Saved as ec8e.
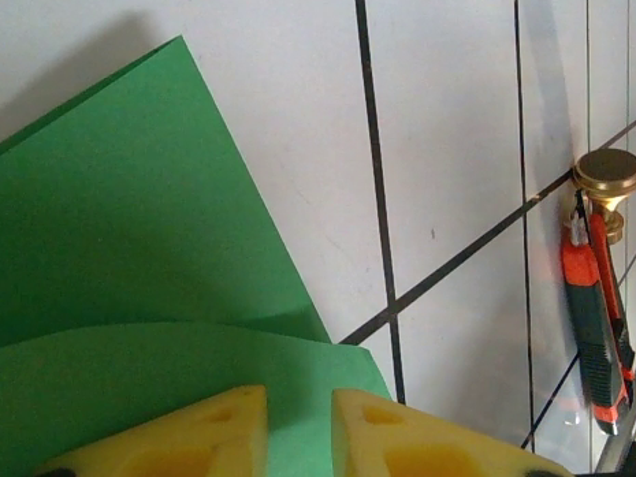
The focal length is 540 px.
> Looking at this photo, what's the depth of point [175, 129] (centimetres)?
Approximately 8.1 cm.
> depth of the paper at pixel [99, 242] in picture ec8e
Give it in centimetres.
Approximately 7.2 cm.
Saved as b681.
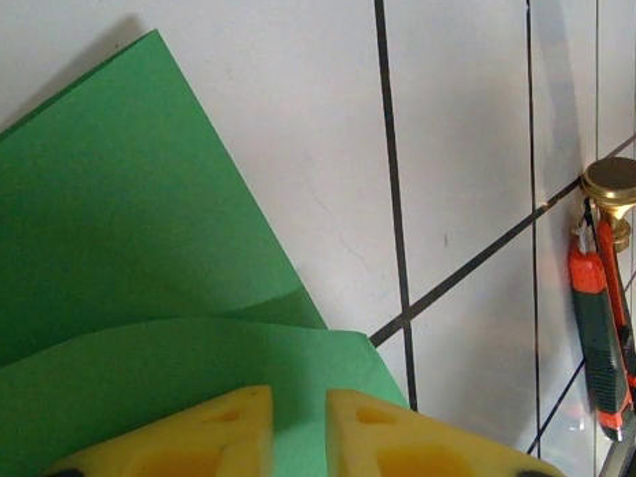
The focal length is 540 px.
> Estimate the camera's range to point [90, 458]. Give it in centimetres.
Approximately 6.6 cm.
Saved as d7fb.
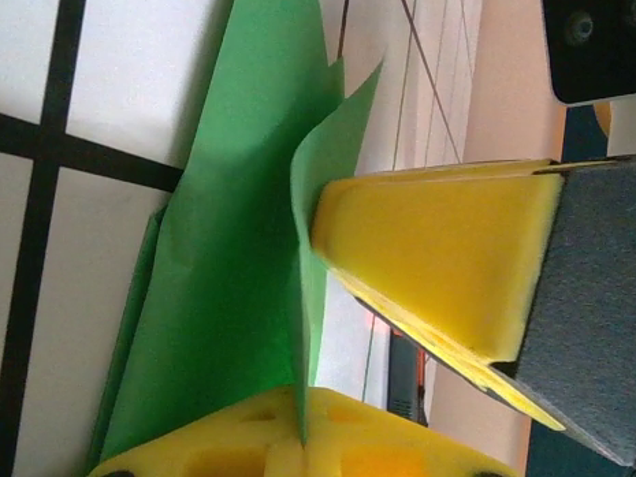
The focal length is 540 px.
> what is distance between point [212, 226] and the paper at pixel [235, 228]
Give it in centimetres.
Approximately 0.8 cm.
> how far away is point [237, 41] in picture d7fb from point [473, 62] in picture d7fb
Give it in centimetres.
Approximately 57.3 cm.
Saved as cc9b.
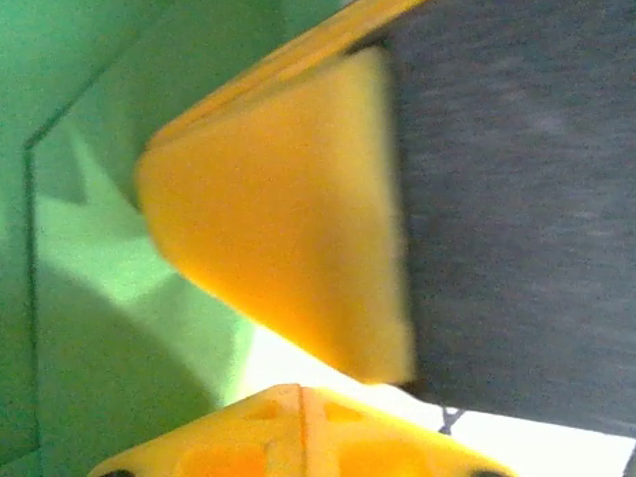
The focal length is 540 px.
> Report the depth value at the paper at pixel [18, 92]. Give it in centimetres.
Approximately 6.8 cm.
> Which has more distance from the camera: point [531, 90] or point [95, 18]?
Point [95, 18].
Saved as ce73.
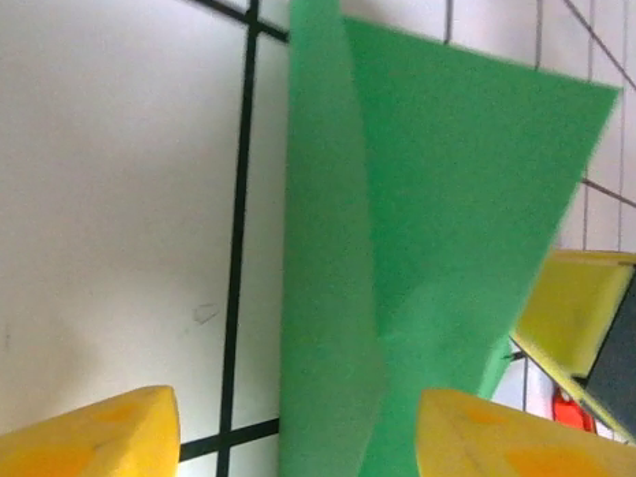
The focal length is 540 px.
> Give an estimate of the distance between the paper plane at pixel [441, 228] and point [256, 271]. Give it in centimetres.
Approximately 4.5 cm.
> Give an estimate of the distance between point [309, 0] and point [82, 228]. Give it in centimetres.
Approximately 7.9 cm.
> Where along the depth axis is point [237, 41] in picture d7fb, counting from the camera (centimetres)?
Approximately 9.3 cm.
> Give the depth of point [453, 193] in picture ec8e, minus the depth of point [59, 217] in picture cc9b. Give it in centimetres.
9.1 cm.
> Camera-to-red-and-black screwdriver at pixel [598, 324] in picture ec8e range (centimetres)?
Approximately 27.3 cm.
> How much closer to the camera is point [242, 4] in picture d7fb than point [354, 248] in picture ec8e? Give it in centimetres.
3.3 cm.
